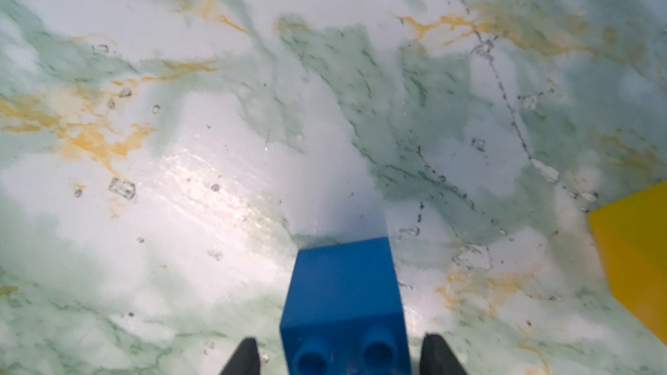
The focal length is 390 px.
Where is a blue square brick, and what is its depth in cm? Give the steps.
Location: (345, 340)
Edge pixels: (284, 351), (405, 332)
Size in pixels = sqrt((405 - 284)^2 + (351 - 332)^2) = 122 px
Real size ≈ 3.1 cm
Depth = focal length * real size / size in pixels = 390 * 3.1 / 122 = 9.9 cm
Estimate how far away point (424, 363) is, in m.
0.091
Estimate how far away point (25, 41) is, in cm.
12.4
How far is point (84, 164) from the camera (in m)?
0.131
